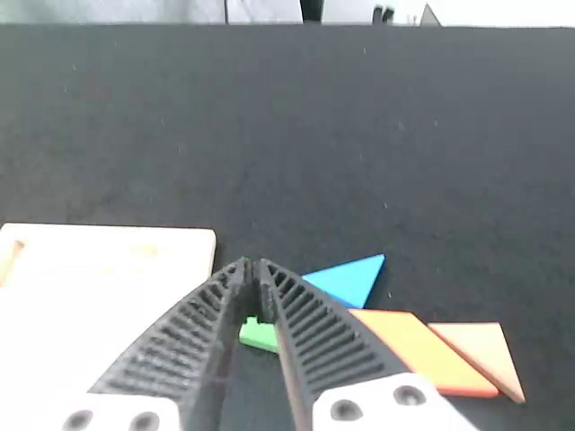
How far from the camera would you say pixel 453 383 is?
186 mm

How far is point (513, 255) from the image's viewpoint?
9.54 inches

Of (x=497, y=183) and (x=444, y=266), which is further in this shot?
(x=497, y=183)

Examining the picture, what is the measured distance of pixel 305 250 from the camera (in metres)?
0.242

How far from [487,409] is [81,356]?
0.623ft

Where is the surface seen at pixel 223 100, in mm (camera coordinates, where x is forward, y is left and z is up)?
(345, 50, 94)

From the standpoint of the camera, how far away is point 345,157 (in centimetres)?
29.8

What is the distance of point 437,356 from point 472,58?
0.308 metres

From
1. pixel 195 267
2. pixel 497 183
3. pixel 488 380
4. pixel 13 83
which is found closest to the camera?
pixel 488 380

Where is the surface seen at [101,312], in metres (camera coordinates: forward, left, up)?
(0.211, 0.094, -0.052)

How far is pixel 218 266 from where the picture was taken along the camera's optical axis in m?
0.233

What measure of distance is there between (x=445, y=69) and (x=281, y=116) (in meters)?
0.166

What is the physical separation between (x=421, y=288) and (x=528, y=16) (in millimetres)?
624

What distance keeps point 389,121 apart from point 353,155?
53 mm

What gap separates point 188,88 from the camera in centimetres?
35.6

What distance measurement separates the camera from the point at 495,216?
0.859 feet

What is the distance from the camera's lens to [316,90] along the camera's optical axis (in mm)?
355

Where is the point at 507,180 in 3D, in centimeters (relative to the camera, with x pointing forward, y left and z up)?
(28.3, -15.6, 2.1)

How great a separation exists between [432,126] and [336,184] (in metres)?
0.105

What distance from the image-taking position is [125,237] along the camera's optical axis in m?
0.241

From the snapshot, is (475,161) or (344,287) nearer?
(344,287)

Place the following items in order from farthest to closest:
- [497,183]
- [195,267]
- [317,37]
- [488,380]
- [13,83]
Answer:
[317,37] → [13,83] → [497,183] → [195,267] → [488,380]
